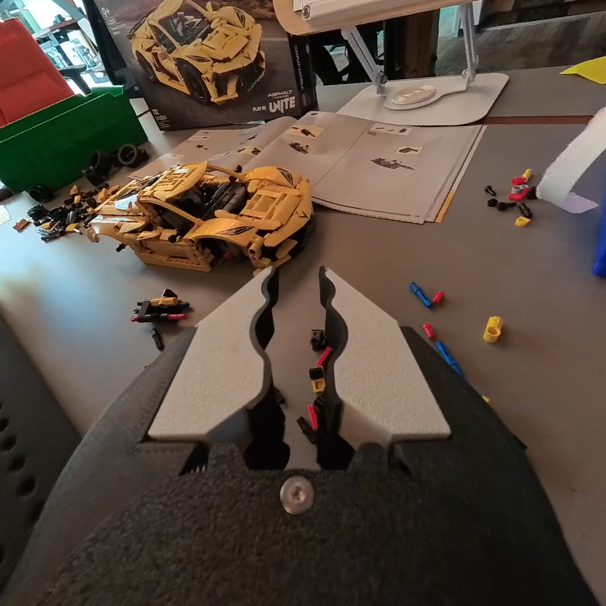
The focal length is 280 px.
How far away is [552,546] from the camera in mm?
47

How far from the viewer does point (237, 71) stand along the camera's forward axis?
0.488 meters

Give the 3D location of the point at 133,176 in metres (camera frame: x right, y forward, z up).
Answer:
(-0.297, 0.493, 0.223)

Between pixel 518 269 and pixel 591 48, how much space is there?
3098mm

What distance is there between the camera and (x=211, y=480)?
2.04 inches

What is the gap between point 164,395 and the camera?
7.2 centimetres

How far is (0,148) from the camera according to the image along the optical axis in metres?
0.488

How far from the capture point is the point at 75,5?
12.026 ft

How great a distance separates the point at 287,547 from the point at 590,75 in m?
0.572

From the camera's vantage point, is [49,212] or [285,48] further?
[49,212]

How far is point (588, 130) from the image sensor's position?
0.140 m

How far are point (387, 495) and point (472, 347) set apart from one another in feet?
0.514

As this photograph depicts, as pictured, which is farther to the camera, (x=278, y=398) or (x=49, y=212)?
(x=49, y=212)

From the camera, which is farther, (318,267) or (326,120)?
(326,120)

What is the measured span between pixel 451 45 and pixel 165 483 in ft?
12.521

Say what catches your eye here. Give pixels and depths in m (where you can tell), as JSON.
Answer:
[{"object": "part-built yellow lego car", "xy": [214, 215]}, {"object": "white stand", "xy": [421, 99], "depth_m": 0.405}, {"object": "open instruction booklet", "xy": [367, 168], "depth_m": 0.337}]

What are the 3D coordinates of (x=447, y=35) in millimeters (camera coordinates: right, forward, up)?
(1449, 2806, 2689)

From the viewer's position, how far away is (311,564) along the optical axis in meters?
0.042
